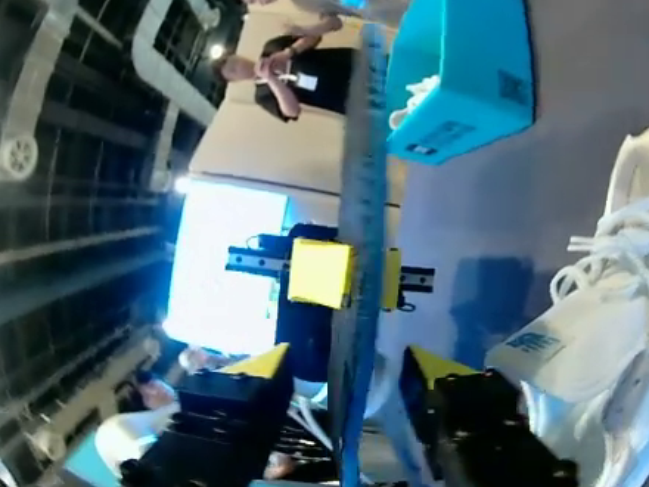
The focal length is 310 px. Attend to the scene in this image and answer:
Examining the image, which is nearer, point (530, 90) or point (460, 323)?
point (530, 90)

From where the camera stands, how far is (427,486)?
15.23 inches

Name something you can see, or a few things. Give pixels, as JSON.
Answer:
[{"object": "shoe", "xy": [636, 298]}, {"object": "insole", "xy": [359, 208]}]

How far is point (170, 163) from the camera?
18.222ft

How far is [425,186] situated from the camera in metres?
0.714

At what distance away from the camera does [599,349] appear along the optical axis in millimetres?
83

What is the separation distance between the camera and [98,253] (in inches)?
171.11

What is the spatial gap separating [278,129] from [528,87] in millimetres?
1910

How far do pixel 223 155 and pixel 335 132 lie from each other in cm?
77.7

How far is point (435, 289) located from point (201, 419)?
55.6cm

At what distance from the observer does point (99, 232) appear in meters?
4.304

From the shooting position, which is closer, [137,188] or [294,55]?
[294,55]

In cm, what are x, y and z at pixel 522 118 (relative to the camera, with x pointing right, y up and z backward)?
(25.1, 15.9, -31.3)

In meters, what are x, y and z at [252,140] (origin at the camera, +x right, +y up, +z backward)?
(-0.492, 0.688, -1.987)

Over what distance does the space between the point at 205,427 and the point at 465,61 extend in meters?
0.407

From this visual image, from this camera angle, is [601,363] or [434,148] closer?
[601,363]

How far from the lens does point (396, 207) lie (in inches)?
77.11

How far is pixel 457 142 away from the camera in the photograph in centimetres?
46.8
